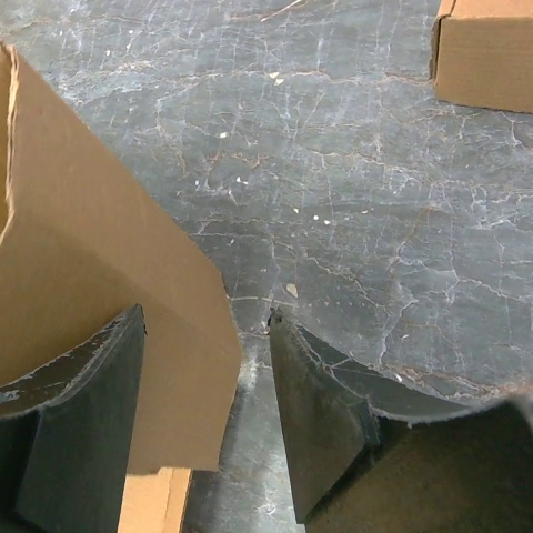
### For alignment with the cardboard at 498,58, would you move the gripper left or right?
The cardboard at 498,58? right.

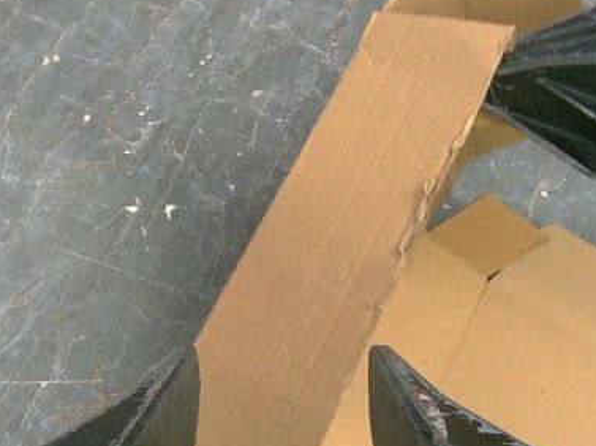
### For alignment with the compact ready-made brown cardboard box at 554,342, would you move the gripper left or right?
The compact ready-made brown cardboard box at 554,342? right.

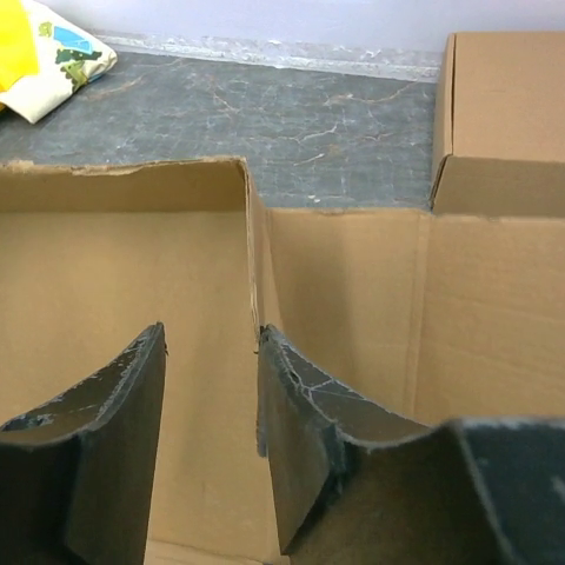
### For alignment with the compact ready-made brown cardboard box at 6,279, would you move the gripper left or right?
The compact ready-made brown cardboard box at 6,279? left.

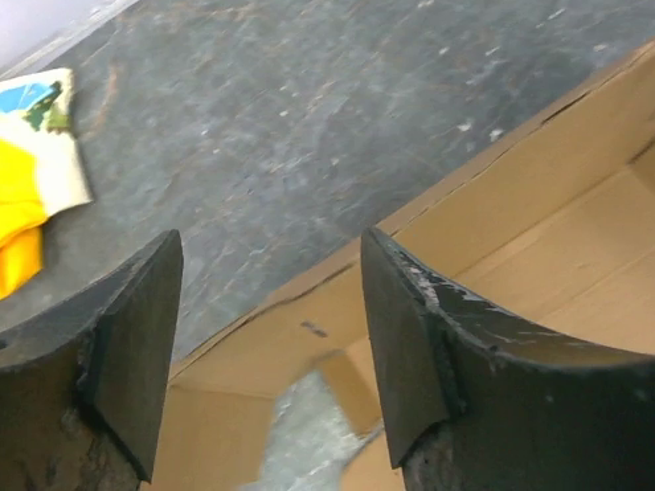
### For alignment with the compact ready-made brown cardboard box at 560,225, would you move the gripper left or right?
The compact ready-made brown cardboard box at 560,225? right.

